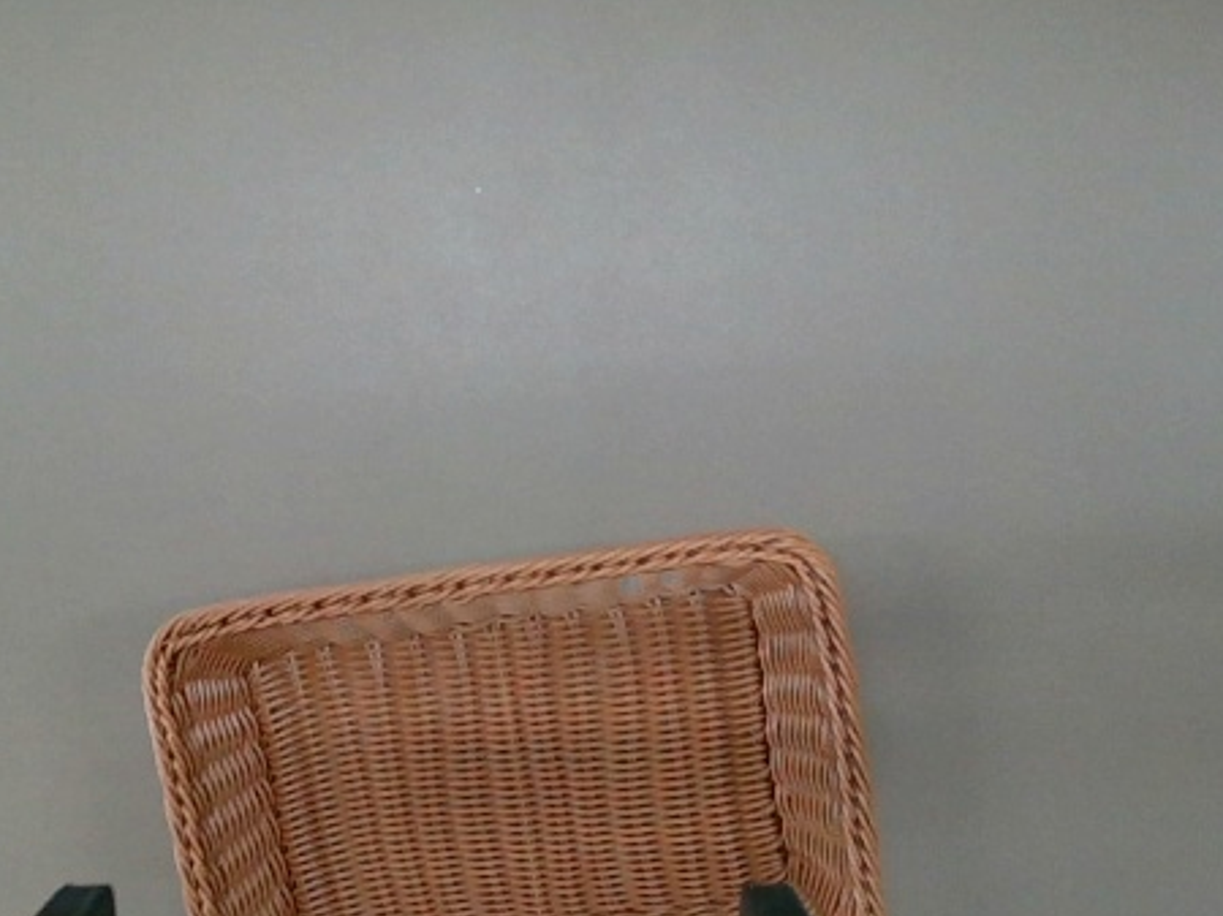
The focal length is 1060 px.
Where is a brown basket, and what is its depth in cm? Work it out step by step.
Pixel: (479, 797)
Opposite edges: (177, 849), (861, 760)
Apparent size = sqrt((861 - 177)^2 + (849 - 760)^2) = 690 px
True size ≈ 34.0 cm
Distance from the camera = focal length * true size / apparent size = 1060 * 34.0 / 690 = 52.2 cm
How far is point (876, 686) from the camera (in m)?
0.56
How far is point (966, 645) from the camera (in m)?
0.56
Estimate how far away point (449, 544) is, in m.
0.57
